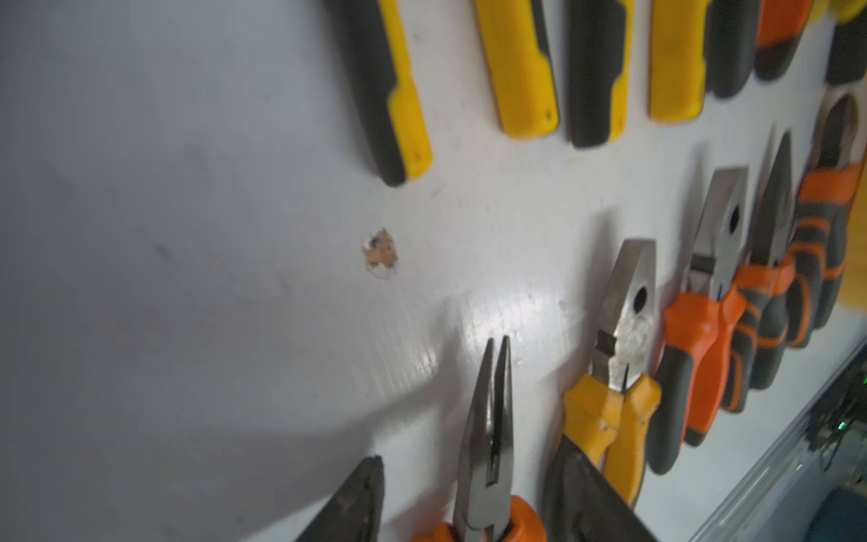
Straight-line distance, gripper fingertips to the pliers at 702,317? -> about 13.9 cm
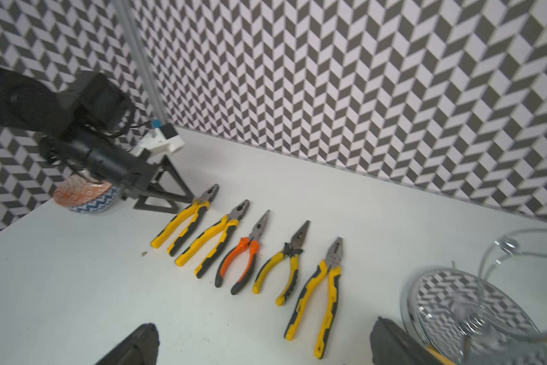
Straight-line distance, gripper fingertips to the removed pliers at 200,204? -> about 37.2 cm
